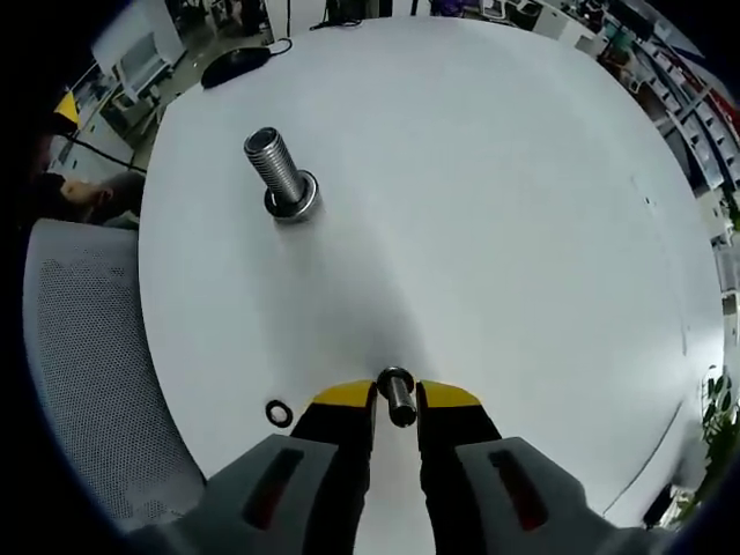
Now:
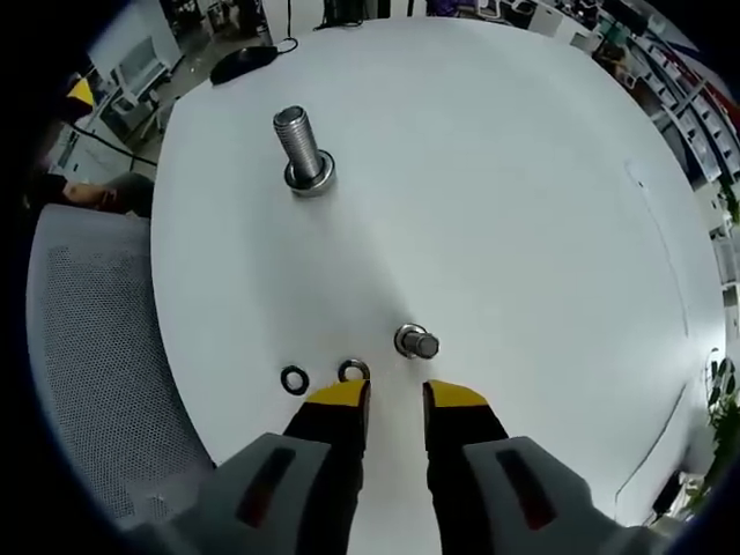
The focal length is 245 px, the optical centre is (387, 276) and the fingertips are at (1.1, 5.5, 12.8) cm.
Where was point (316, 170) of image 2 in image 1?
[298, 195]
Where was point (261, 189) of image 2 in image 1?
[246, 207]
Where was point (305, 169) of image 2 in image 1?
[287, 194]
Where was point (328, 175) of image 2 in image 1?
[312, 198]
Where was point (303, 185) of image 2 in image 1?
[285, 212]
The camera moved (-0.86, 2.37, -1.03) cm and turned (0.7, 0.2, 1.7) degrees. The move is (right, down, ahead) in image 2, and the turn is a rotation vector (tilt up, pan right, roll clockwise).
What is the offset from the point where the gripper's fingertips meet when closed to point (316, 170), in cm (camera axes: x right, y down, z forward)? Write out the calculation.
Same point in image 1: (298, 195)
Lens distortion: too large to triangulate
Depth ≈ 14.4 cm
Right of the camera ≈ -4.7 cm
Down from the camera ≈ -6.9 cm
From the fingertips = (right, down, depth) - fingertips = (-4.7, -6.9, 14.4) - (1.1, 5.5, 12.8) = (-5.8, -12.4, 1.6) cm
Would closing now pinch that exact spot? no
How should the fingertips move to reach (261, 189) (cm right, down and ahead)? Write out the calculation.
Same point in image 1: (246, 207)
Lens distortion: too large to triangulate
Depth ≈ 16.5 cm
Right of the camera ≈ -9.9 cm
Down from the camera ≈ -6.8 cm
From the fingertips = (right, down, depth) - fingertips = (-9.9, -6.8, 16.5) - (1.1, 5.5, 12.8) = (-11.0, -12.3, 3.7) cm
Would closing now pinch that exact spot? no
